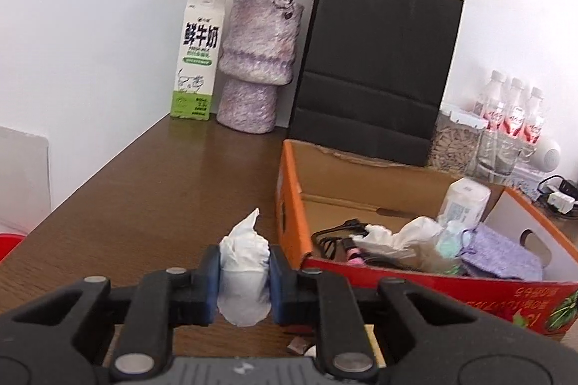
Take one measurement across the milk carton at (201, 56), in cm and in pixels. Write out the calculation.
True span ≈ 6.8 cm
Edge pixels: (179, 52), (217, 59)
Apparent span = √((217 - 179)² + (59 - 52)²) = 39 px
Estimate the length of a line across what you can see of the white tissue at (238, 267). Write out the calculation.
True span ≈ 1.6 cm
Edge pixels: (221, 268), (268, 267)
Apparent span = √((268 - 221)² + (268 - 267)²) = 47 px
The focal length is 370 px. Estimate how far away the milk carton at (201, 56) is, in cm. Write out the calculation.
Depth = focal length × true span / apparent span = 370 × 6.8 / 39 = 64.5 cm
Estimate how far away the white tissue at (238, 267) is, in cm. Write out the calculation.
Depth = focal length × true span / apparent span = 370 × 1.6 / 47 = 12.6 cm
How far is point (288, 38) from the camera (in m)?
0.597
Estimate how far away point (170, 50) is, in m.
0.732
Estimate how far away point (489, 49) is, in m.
0.634
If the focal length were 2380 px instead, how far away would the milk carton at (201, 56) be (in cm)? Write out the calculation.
Depth = focal length × true span / apparent span = 2380 × 6.8 / 39 = 415.0 cm
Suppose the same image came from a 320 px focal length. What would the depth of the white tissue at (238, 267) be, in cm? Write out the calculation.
Depth = focal length × true span / apparent span = 320 × 1.6 / 47 = 10.9 cm
